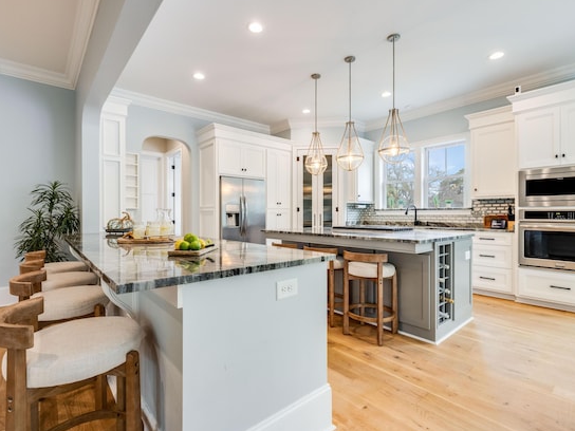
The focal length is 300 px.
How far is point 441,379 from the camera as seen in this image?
202 cm

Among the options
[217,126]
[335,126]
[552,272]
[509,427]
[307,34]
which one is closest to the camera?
[509,427]

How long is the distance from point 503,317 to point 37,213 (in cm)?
547

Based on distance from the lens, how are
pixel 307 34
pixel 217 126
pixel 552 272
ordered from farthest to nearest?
pixel 217 126 → pixel 552 272 → pixel 307 34

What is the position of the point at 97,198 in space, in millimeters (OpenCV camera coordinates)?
(-2243, -207, 3525)

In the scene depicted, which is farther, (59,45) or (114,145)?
(114,145)

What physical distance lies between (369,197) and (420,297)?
10.5 ft

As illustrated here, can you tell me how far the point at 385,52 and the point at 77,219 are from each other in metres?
4.02

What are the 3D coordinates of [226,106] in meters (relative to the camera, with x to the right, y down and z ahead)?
(-0.98, -1.77, 4.83)

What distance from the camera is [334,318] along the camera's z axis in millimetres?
3204

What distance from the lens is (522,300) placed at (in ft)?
12.1

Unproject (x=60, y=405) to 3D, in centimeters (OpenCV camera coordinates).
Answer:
(-133, 111, 175)

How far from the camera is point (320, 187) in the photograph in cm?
554

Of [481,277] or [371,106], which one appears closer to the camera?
[481,277]

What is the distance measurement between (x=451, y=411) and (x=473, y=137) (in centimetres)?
382

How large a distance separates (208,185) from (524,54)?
433cm

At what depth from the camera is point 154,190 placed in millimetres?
6100

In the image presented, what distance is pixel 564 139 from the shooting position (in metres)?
3.41

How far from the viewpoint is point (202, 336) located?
3.80ft

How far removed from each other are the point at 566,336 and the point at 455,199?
255 centimetres

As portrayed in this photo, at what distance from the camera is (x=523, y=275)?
366cm

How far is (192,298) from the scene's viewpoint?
1.12 m
